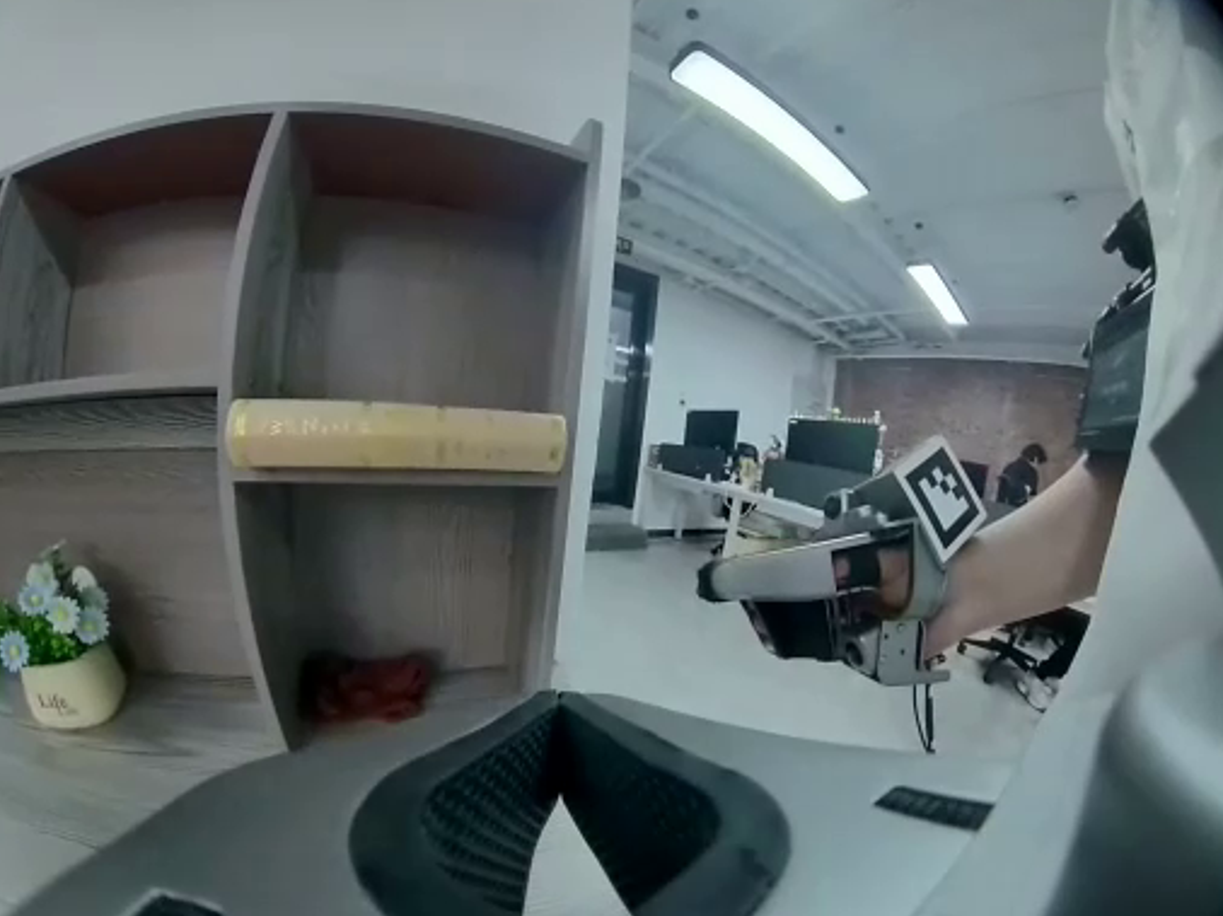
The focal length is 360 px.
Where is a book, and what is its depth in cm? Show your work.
Position in the image: (395, 441)
Opposite edges: (395, 473), (397, 405)
Apparent size = sqrt((397 - 395)^2 + (473 - 405)^2) = 68 px
Real size: about 4.4 cm
Distance = focal length * real size / apparent size = 360 * 4.4 / 68 = 23.3 cm
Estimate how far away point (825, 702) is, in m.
1.471
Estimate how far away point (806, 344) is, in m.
4.236
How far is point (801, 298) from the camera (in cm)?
341.8
